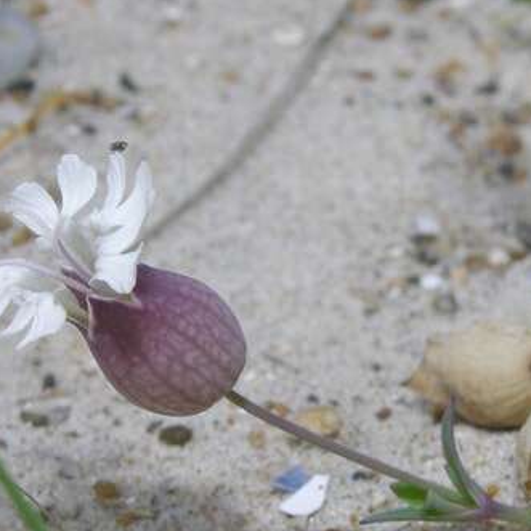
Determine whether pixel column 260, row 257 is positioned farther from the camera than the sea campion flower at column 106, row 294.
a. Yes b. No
a.
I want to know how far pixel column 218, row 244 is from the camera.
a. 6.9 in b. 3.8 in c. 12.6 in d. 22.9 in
c.
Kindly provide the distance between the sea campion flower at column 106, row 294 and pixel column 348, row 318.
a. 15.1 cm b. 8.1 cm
b.
